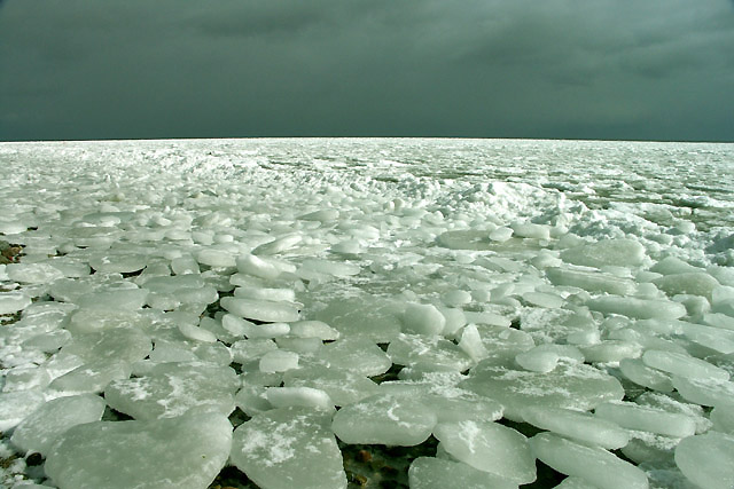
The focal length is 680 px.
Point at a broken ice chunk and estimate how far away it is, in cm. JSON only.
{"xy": [544, 387], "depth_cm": 333.3}
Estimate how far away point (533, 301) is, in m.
4.465
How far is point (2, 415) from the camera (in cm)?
298.1
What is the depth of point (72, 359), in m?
3.524
